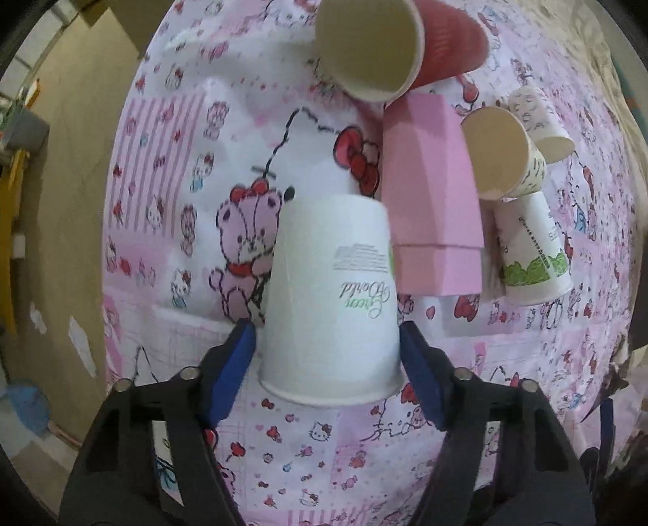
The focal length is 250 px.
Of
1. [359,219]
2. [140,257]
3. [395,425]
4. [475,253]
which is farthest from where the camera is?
[395,425]

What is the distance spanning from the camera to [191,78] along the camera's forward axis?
12.3cm

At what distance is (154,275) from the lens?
0.442 ft

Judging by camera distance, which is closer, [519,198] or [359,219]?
[359,219]

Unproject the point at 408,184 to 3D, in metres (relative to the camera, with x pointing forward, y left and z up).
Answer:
(0.121, -0.043, 0.039)

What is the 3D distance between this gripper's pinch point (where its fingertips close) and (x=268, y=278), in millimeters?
41

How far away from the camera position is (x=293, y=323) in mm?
88

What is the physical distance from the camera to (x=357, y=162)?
5.87 inches

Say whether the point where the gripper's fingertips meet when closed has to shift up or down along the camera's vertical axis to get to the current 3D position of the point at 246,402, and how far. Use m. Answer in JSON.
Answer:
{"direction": "down", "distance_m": 0.059}

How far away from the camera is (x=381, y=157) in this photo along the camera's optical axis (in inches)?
6.07

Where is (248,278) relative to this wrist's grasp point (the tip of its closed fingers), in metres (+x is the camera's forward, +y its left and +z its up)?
(0.006, 0.044, 0.024)

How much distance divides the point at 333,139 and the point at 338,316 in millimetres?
112

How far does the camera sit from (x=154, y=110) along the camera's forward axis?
0.411ft

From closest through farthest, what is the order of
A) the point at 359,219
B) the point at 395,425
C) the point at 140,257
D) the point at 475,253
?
the point at 359,219 < the point at 475,253 < the point at 140,257 < the point at 395,425

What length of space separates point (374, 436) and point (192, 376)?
16.3 cm

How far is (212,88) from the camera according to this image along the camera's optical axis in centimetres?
12.6

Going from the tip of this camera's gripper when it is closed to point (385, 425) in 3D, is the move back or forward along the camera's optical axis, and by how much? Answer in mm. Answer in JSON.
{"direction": "forward", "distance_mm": 35}

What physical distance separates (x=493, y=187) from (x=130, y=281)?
0.266 m

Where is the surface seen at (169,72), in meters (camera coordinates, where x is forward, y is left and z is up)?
(0.118, 0.117, 0.140)

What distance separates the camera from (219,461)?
5.01 inches

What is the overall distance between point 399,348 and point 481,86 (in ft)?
0.893

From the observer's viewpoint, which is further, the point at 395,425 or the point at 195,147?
the point at 395,425

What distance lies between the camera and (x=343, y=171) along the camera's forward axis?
0.147m

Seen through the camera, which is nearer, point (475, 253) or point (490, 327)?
point (475, 253)

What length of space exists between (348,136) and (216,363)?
0.475ft

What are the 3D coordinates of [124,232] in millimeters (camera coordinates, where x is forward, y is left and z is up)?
(137, 146, 20)

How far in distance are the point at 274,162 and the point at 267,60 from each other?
81 millimetres
